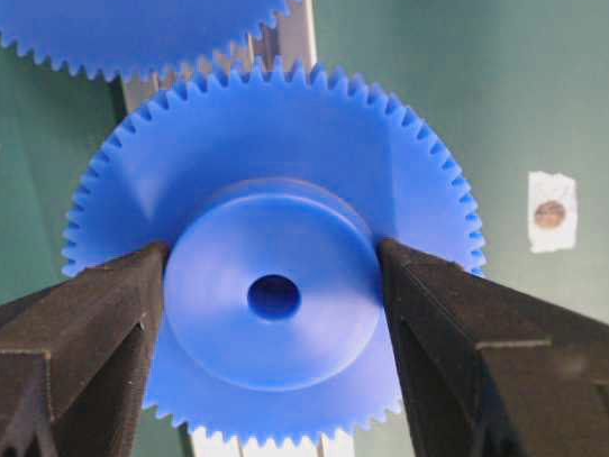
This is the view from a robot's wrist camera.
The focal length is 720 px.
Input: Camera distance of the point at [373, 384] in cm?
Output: About 16.7 cm
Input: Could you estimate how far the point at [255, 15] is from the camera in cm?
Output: About 19.2 cm
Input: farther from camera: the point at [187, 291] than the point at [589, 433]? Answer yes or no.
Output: Yes
